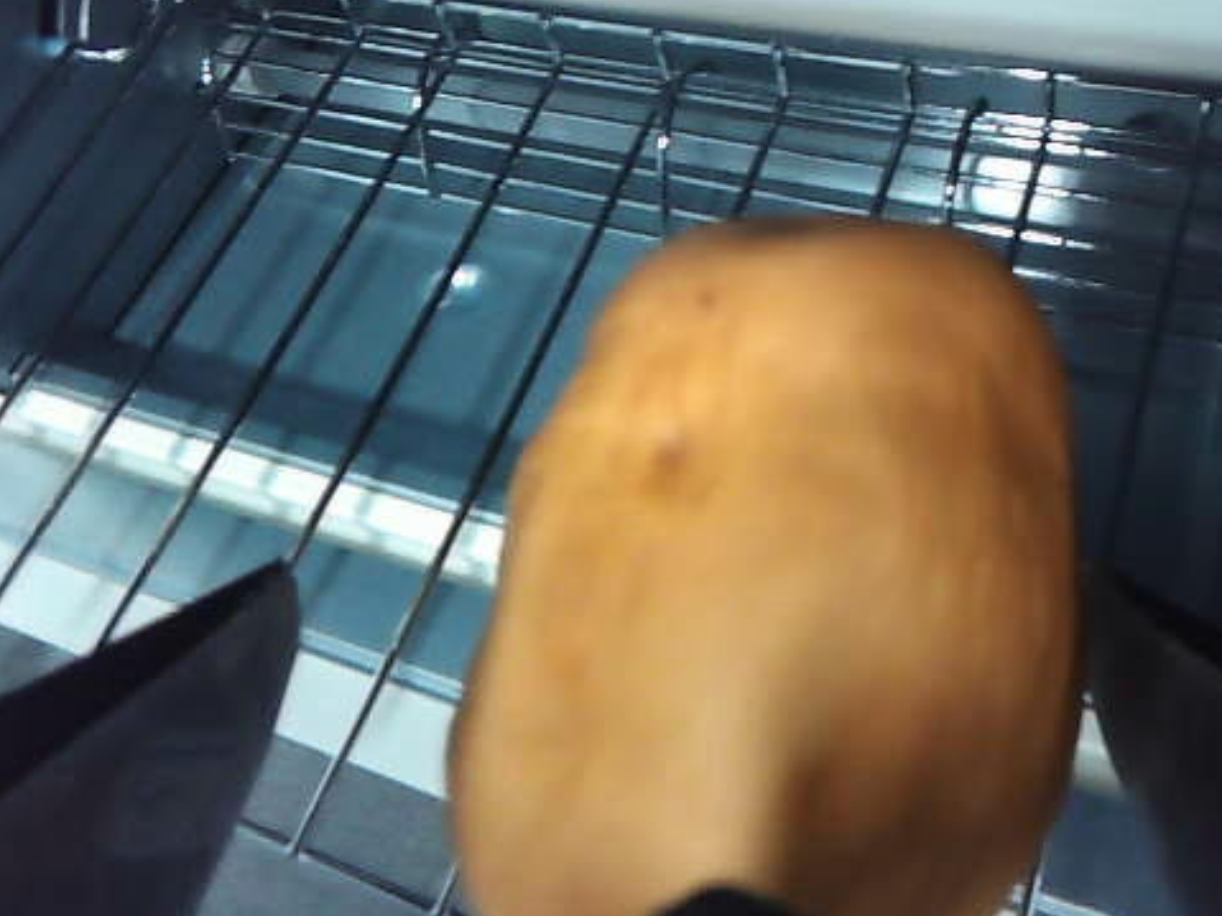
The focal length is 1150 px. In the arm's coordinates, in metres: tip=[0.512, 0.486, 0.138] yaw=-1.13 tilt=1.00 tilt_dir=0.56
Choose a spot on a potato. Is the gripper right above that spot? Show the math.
Potato: pixel (789, 577)
Where the gripper would land: (705, 591)
Error right in the image ≈ 0.013 m
Error up in the image ≈ -0.018 m
Image right, in the arm's axes = (cos(yaw), sin(yaw)) = (cos(-1.13), sin(-1.13)) = (0.427, -0.904)
Image up, in the arm's axes = (-sin(yaw), cos(yaw)) = (0.904, 0.427)
Move = error right × image right + error up × image up = 0.013 × (0.427, -0.904) + (-0.018) × (0.904, 0.427) = (-0.011, -0.019) m
Target = tip + move = (0.512, 0.486) + (-0.011, -0.019) = (0.501, 0.467) m
Distance to move = √((-0.011)² + (-0.019)²) = 0.022 m
Lined up (within 0.02 m)? 0.022 ≥ 0.02, so no
